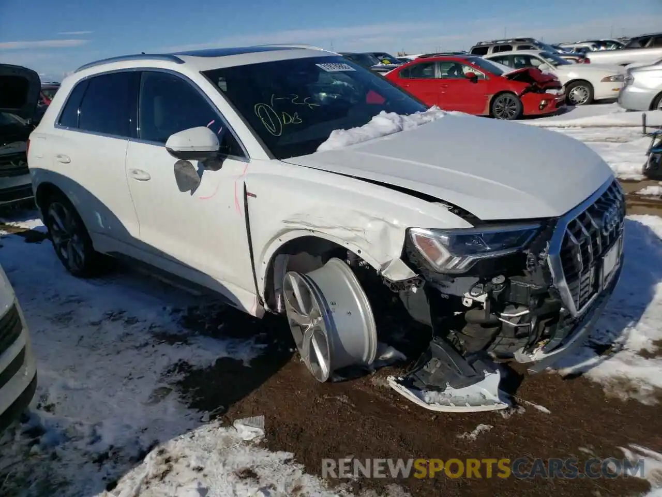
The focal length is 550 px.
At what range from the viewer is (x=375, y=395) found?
310cm

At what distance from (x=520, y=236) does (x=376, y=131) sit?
1296 millimetres

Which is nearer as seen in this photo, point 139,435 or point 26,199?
point 139,435

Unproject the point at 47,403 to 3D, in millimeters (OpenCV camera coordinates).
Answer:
(-1639, 894, 3211)

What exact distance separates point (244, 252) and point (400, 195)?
1129 mm

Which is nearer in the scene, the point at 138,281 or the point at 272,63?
the point at 272,63

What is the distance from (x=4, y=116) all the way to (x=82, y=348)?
5.40 meters

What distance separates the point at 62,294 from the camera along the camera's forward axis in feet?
15.5

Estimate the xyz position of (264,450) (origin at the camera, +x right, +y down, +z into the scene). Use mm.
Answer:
(-329, 997, 2744)

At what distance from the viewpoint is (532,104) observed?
41.0 feet

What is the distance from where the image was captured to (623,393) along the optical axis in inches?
116

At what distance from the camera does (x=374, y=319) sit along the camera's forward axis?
2834mm

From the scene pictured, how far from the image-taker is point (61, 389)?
11.0 ft

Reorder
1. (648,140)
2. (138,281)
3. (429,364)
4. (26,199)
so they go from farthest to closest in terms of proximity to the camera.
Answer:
(648,140) → (26,199) → (138,281) → (429,364)

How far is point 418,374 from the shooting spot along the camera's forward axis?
292 cm

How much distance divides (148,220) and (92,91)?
4.43 feet

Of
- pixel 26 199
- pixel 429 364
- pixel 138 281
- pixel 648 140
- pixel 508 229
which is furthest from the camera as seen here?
pixel 648 140

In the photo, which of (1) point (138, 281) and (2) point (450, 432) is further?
(1) point (138, 281)

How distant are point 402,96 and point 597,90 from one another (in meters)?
12.4

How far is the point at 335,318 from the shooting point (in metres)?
2.81

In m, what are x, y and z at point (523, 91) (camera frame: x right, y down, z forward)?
(4.31, -3.51, 12.41)

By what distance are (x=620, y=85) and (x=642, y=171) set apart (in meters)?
8.48

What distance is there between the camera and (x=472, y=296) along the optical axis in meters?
2.53
